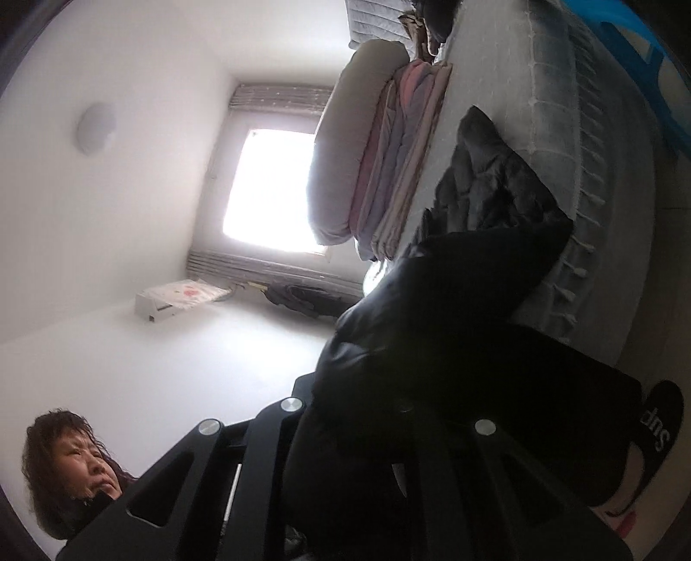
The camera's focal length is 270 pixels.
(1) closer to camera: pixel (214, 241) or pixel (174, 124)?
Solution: Pixel (174, 124)
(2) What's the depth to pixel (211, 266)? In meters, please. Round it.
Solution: Around 3.2 metres
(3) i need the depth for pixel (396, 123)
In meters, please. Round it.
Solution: Around 0.8 metres
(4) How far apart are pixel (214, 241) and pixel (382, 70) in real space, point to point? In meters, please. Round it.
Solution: Around 3.0 metres
